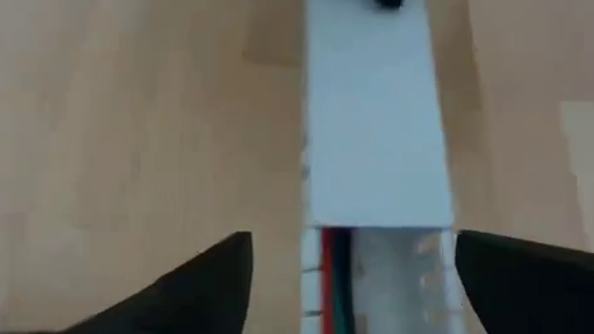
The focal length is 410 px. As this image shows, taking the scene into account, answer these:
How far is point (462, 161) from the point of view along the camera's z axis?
0.203m

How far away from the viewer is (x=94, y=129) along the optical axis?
0.207 metres

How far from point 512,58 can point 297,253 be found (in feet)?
0.548

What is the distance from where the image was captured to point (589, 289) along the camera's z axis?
61 millimetres

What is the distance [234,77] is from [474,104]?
0.129 meters

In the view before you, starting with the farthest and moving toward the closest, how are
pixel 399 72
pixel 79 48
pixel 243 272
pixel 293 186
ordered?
pixel 79 48 > pixel 293 186 > pixel 399 72 > pixel 243 272

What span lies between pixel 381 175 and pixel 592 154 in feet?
0.447

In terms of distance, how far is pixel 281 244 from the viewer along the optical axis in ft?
0.604

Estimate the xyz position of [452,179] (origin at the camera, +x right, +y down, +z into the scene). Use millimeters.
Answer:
(77, 6, 199)

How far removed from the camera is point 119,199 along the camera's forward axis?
19.2 centimetres

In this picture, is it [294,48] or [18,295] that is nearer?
[18,295]

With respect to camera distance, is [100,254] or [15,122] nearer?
[100,254]

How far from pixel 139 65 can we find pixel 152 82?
0.014 metres

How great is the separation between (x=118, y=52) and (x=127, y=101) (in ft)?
0.105

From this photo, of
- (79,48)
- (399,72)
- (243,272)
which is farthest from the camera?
(79,48)

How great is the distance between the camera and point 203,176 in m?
0.198

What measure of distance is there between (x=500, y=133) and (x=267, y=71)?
0.128m

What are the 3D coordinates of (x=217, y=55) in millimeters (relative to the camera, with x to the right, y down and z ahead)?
(-43, -60, 226)

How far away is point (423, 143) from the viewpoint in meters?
0.155

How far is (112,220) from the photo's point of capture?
0.188 meters

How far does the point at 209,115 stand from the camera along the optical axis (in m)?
0.211

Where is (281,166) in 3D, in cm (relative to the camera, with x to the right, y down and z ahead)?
(-0.7, 0.0, 20.0)

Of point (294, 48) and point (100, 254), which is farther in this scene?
point (294, 48)
